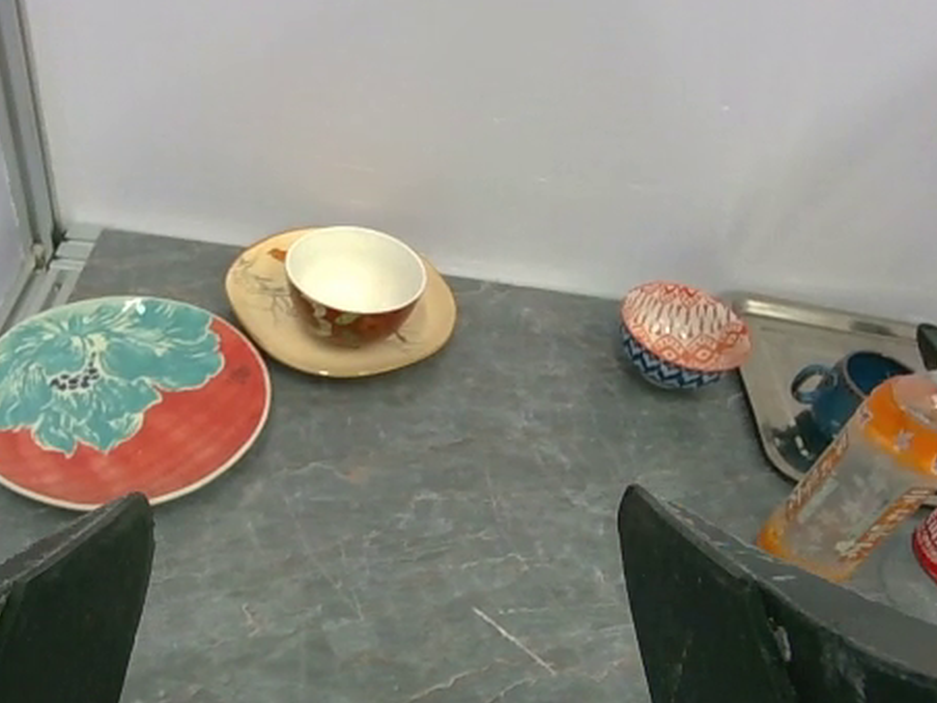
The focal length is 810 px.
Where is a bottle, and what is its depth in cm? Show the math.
Location: (911, 438)
Opposite edges: (851, 422), (925, 497)
Size in pixels = √((925 − 851)² + (497 − 422)²) = 105 px
Physical size ≈ 6.3 cm
Depth = focal length × physical size / size in pixels = 810 × 6.3 / 105 = 48.6 cm
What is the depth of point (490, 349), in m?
0.73
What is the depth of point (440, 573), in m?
0.56
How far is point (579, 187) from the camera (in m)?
0.76
